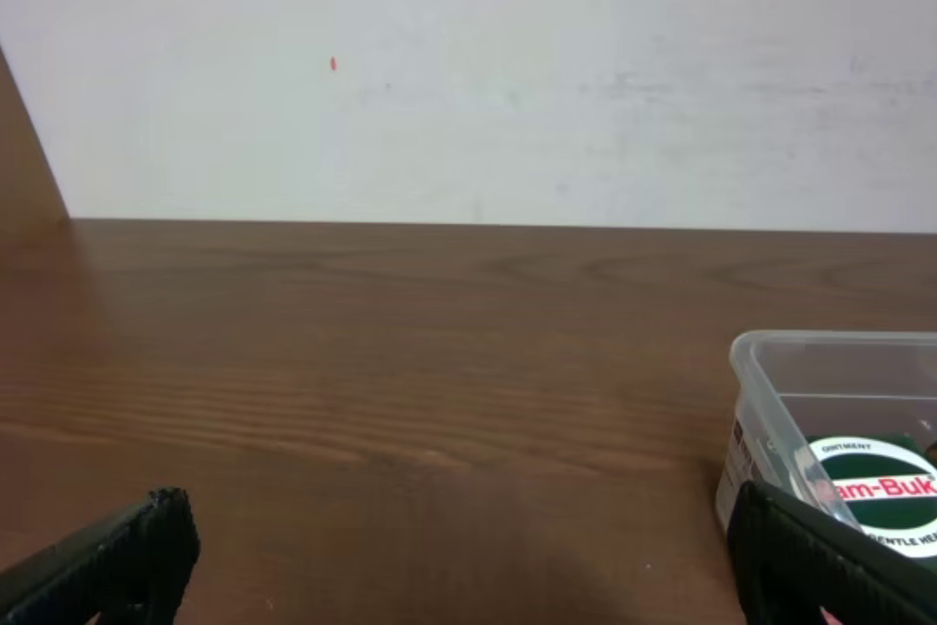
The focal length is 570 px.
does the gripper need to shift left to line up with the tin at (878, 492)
nope
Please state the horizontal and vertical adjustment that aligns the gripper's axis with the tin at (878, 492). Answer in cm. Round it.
To center the tin at (878, 492) on the tool axis, the gripper moves 17 cm to the right and 9 cm down.
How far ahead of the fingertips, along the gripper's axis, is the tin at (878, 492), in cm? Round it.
The forward offset of the tin at (878, 492) from the gripper's fingertips along the approach axis is 9 cm.
